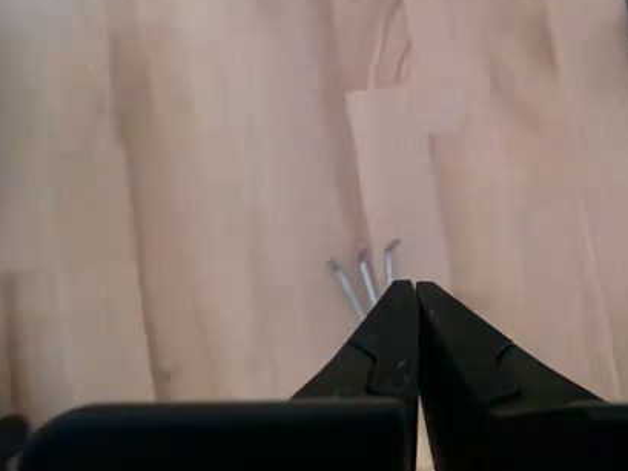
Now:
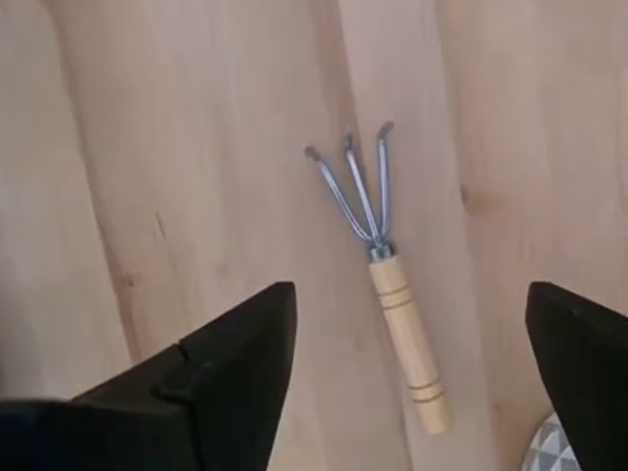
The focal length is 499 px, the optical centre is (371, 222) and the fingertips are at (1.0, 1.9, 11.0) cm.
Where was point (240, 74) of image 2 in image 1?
[275, 200]
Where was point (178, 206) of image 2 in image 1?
[216, 307]
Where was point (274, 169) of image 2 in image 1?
[299, 276]
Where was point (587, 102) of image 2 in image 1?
[551, 222]
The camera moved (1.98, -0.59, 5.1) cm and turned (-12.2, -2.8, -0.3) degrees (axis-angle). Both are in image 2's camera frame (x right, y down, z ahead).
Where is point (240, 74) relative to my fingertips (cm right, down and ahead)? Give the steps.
In image 1: (275, 200)
Lens distortion: small
Corrected for the turn = (275, 200) rotated by (12.2, 2.8, 0.3) degrees = (298, 91)
Parallax in x = 298 - 240 = 58 px
Pixels from centre = 298 - 371 = -73 px
Depth = (focal length * move right - pixels from centre * move ahead) / parallax = (499 * 1.98 - (-73) * 5.1) / 58 = (988.02 - (-372.3)) / 58 = 1360.32 / 58 = 23.5 cm
Right of the camera = (x - centre x) * depth / focal length = (240 - 371) * 23.5 / 499 = -6.2 cm
Down from the camera = (y - centre y) * depth / focal length = (74 - 222) * 23.5 / 499 = -7.0 cm
Offset = (right, down, depth) - fingertips = (-6.2, -7.0, 23.5) - (1.0, 1.9, 11.0) = (-7.2, -8.9, 12.5) cm
If I closed now, would that point be between the fingertips? no
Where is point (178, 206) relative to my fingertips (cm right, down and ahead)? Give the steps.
In image 1: (216, 307)
Lens distortion: small
Corrected for the turn = (216, 307) rotated by (12.2, 2.8, 0.3) degrees = (244, 199)
Parallax in x = 244 - 178 = 66 px
Pixels from centre = 244 - 371 = -127 px
Depth = (focal length * move right - pixels from centre * move ahead) / parallax = (499 * 1.98 - (-127) * 5.1) / 66 = (988.02 - (-647.7)) / 66 = 1635.72 / 66 = 24.8 cm
Right of the camera = (x - centre x) * depth / focal length = (178 - 371) * 24.8 / 499 = -9.6 cm
Down from the camera = (y - centre y) * depth / focal length = (206 - 222) * 24.8 / 499 = -0.8 cm
Offset = (right, down, depth) - fingertips = (-9.6, -0.8, 24.8) - (1.0, 1.9, 11.0) = (-10.6, -2.7, 13.8) cm
If I closed now, would that point be between the fingertips? no
